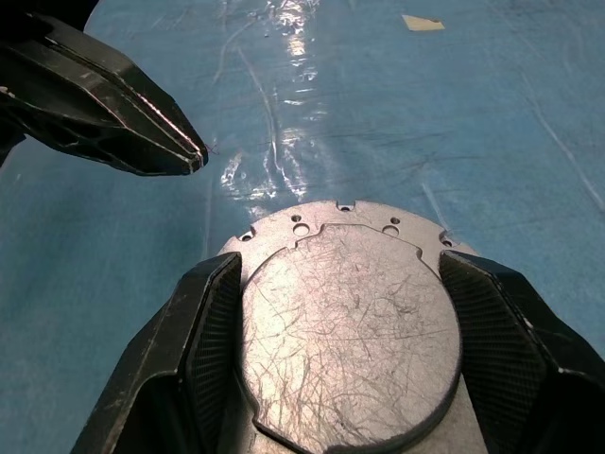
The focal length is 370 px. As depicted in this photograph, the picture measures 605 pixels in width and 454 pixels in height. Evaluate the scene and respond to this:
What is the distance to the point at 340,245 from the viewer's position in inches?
3.97

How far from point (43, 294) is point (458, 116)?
22.4 cm

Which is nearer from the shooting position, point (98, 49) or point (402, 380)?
point (402, 380)

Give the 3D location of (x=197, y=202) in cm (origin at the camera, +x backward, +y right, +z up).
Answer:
(-18.6, -5.1, 1.3)

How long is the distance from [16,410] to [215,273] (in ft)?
0.39

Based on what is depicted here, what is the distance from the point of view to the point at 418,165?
183 mm

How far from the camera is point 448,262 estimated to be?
0.10m

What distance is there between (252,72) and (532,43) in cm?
18.3

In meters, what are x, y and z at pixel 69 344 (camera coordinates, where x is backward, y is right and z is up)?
(-0.151, -0.094, -0.047)

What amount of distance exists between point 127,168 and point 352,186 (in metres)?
0.10

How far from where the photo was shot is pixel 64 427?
13.3 centimetres

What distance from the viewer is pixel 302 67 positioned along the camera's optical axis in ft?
0.81

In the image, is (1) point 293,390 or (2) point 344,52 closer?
(1) point 293,390

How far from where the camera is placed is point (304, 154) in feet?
0.64

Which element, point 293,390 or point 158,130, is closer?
point 293,390

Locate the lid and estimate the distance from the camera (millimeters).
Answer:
[350, 331], 83 millimeters

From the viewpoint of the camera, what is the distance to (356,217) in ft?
0.38

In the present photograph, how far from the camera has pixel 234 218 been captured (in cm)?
17.7
